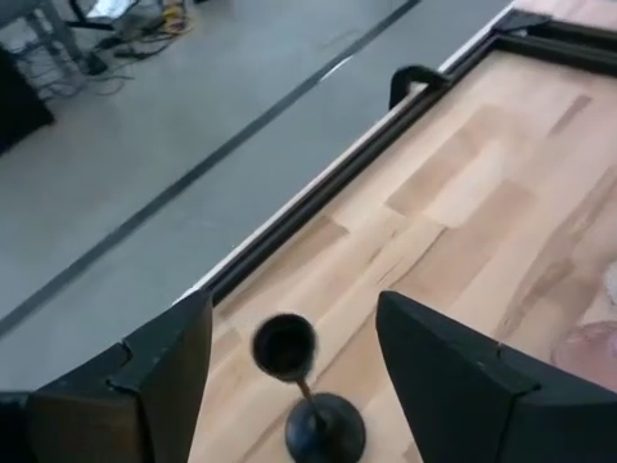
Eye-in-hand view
> How long is a straight line from the fingertips to the black thin-stemmed holder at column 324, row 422?
27.9 centimetres
